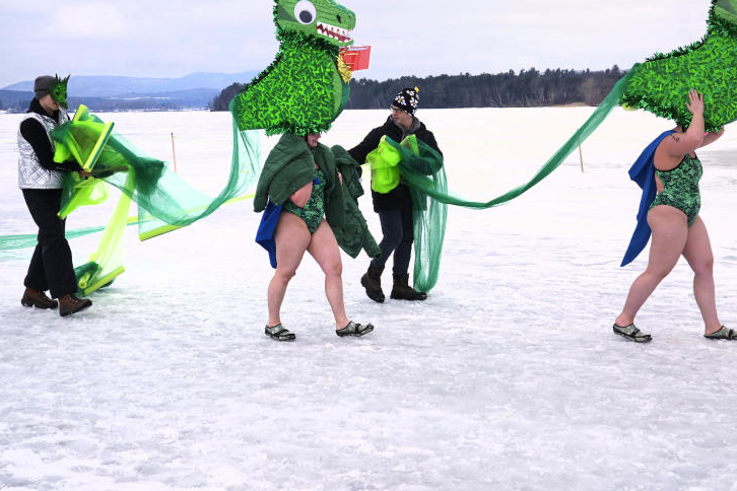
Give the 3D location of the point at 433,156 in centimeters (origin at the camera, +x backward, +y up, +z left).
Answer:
(-608, 68, -51)

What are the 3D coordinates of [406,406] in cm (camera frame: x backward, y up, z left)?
(-404, -83, -20)

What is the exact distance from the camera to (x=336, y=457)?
344 centimetres

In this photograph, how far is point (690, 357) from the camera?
471 centimetres

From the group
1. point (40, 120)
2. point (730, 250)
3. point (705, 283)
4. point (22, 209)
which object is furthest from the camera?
point (22, 209)

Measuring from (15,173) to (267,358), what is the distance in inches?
649

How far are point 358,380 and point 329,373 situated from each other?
221mm

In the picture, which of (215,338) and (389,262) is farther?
(389,262)

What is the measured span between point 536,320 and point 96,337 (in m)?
3.07

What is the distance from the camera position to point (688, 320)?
557 centimetres

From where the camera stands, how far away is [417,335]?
5.35 m

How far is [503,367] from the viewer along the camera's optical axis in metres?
4.62

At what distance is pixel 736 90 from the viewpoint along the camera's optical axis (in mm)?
4595

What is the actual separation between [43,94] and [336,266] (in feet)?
8.59

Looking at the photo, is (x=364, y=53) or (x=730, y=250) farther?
(x=730, y=250)

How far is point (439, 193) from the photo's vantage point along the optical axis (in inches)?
239

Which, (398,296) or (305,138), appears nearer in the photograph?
(305,138)

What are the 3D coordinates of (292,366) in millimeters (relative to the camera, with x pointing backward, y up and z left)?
(-4721, -727, 453)

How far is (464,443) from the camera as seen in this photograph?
3.56 m

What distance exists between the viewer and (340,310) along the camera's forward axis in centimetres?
532

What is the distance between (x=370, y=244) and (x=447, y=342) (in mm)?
927

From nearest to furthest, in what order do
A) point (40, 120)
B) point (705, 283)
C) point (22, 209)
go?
point (705, 283) → point (40, 120) → point (22, 209)

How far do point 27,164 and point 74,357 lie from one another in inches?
67.3
